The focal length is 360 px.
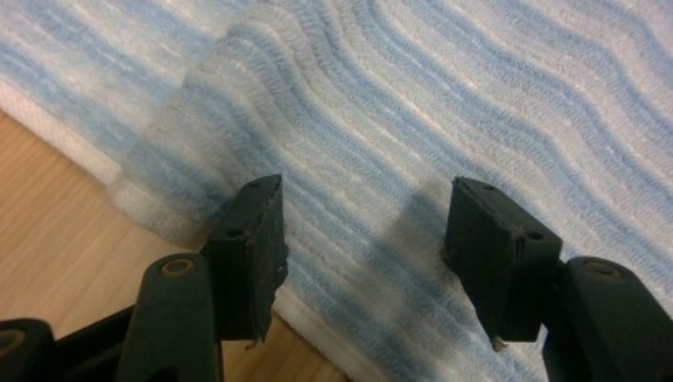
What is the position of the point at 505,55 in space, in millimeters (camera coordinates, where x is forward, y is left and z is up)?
(122, -58, 46)

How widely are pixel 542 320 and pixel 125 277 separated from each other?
4.30 inches

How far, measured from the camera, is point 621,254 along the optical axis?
11.4 centimetres

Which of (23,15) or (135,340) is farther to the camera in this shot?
(23,15)

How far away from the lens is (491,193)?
0.09 meters

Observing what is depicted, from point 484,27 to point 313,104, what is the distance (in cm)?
6.5

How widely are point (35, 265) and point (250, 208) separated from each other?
8.0 centimetres

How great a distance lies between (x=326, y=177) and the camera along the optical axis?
0.326ft

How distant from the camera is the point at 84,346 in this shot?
60mm

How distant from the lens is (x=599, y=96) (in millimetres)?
119

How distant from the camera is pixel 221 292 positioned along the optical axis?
72mm

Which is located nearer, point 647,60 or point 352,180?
point 352,180

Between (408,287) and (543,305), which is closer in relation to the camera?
(543,305)

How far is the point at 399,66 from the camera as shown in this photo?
0.374 ft

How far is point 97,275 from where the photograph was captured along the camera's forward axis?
10.8 cm

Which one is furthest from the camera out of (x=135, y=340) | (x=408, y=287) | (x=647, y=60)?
(x=647, y=60)

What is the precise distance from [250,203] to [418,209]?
47mm

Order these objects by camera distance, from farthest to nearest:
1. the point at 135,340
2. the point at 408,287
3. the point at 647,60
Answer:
1. the point at 647,60
2. the point at 408,287
3. the point at 135,340

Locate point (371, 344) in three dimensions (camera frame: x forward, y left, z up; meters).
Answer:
(0.113, -0.011, -0.049)

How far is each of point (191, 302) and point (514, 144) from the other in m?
0.10

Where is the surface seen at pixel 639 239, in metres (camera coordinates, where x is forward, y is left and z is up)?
(0.121, -0.103, -0.016)

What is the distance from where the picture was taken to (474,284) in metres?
0.08

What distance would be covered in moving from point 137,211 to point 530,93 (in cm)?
12.3
